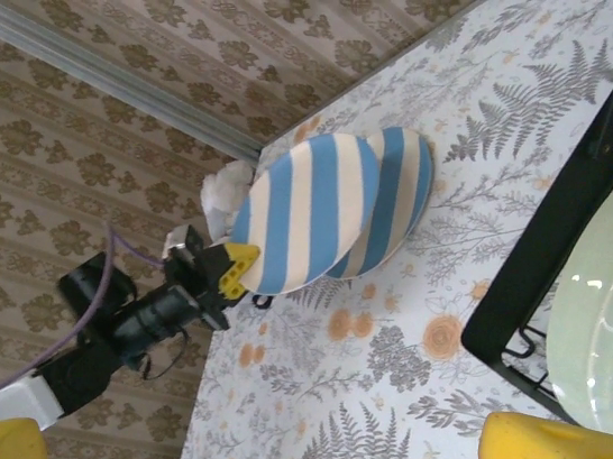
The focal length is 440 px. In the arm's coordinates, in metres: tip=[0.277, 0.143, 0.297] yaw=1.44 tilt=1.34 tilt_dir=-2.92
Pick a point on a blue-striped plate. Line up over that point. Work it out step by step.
Blue-striped plate: pixel (304, 212)
Spot straight below the gripper: right of the image
Gap right in the image ≈ -0.176 m
Gap up in the image ≈ 0.355 m
Image right, in the arm's axes = (cos(yaw), sin(yaw)) = (cos(1.44), sin(1.44)) = (0.130, 0.991)
Image up, in the arm's axes = (-sin(yaw), cos(yaw)) = (-0.991, 0.130)
Move = gap right × image right + gap up × image up = -0.176 × (0.130, 0.991) + 0.355 × (-0.991, 0.130) = (-0.375, -0.128) m
Target = tip + move = (0.277, 0.143) + (-0.375, -0.128) = (-0.098, 0.015) m
Length of the move = √((-0.375)² + (-0.128)²) = 0.396 m
Lined up to begin with (within 0.02 m)? 0.396 ≥ 0.02, so no
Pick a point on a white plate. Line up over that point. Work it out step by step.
White plate: pixel (579, 350)
Spot straight below the gripper: right of the image
Gap right in the image ≈ 0.025 m (measured in the arm's xy plane; from this camera angle, the point appears left of the landing spot)
Gap up in the image ≈ 0.048 m
Image right, in the arm's axes = (cos(yaw), sin(yaw)) = (cos(1.44), sin(1.44)) = (0.130, 0.991)
Image up, in the arm's axes = (-sin(yaw), cos(yaw)) = (-0.991, 0.130)
Move = gap right × image right + gap up × image up = 0.025 × (0.130, 0.991) + 0.048 × (-0.991, 0.130) = (-0.044, 0.031) m
Target = tip + move = (0.277, 0.143) + (-0.044, 0.031) = (0.233, 0.174) m
Length of the move = √((-0.044)² + 0.031²) = 0.054 m
Lined up to begin with (within 0.02 m)? 0.054 ≥ 0.02, so no
